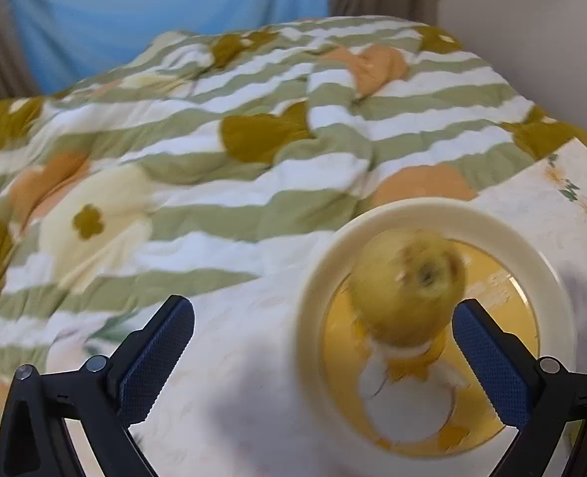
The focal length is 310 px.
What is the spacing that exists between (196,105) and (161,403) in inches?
23.37

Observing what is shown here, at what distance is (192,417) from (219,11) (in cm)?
132.1

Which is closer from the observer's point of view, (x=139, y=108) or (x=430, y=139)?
(x=430, y=139)

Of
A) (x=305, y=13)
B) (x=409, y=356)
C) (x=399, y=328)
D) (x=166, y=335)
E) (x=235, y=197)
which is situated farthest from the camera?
(x=305, y=13)

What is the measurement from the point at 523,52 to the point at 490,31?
0.524 feet

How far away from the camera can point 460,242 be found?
212 mm

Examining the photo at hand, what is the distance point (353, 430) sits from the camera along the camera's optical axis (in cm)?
15.8

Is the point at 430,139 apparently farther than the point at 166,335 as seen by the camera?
Yes

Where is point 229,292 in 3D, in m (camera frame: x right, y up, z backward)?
(-0.052, -0.044, -0.241)

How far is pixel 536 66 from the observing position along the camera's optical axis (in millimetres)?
595

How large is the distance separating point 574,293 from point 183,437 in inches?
13.10

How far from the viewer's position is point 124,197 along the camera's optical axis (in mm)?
497

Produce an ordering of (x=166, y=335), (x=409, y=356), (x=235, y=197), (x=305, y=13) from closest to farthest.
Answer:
(x=166, y=335), (x=409, y=356), (x=235, y=197), (x=305, y=13)

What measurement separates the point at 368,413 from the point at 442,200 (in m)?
0.157

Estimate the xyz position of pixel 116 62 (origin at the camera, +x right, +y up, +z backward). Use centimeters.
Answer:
(-77.7, 71.4, -98.0)

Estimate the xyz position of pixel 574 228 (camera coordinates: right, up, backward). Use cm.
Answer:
(27.9, 0.3, -21.0)

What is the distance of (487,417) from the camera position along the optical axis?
0.485ft

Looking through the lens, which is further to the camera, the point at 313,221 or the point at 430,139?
the point at 430,139

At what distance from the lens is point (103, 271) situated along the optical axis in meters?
0.461

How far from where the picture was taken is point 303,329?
0.177 metres

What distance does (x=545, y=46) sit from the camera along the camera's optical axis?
52.5 cm

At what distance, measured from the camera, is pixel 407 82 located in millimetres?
651

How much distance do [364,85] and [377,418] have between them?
0.655m
